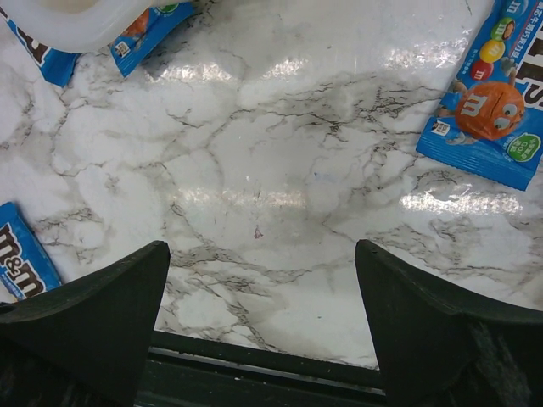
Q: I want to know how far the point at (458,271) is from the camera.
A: 223 millimeters
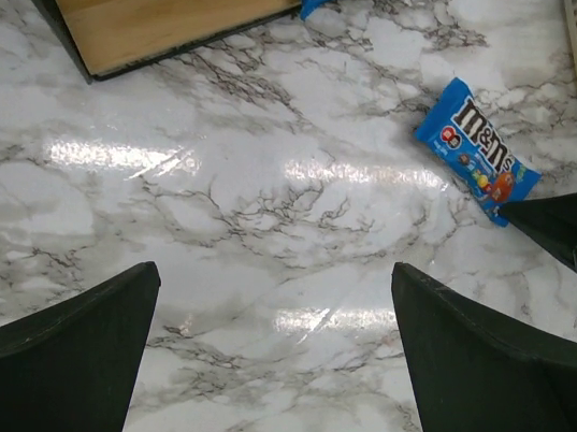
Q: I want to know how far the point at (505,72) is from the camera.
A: 404 millimeters
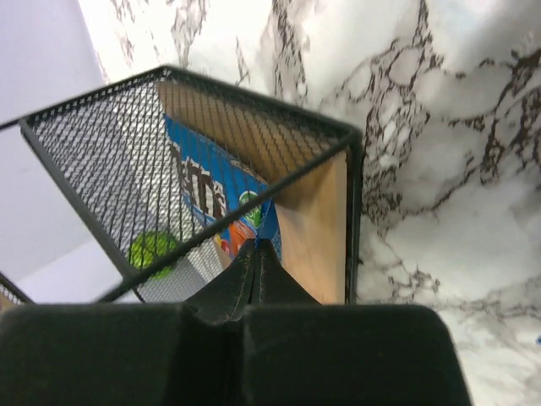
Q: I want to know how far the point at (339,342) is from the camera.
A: 31 millimeters
